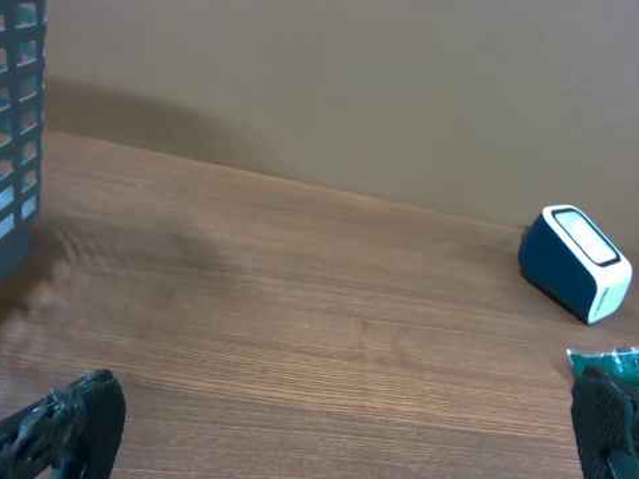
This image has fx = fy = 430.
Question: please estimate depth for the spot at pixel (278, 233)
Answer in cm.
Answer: 48.7

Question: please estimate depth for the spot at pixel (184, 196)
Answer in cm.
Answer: 51.4

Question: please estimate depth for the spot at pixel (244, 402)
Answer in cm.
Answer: 28.9

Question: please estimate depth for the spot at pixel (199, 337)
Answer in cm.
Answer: 33.1

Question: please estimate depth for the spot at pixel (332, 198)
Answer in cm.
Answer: 60.0

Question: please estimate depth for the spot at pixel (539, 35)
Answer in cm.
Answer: 52.0

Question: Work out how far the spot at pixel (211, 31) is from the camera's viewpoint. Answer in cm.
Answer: 53.3

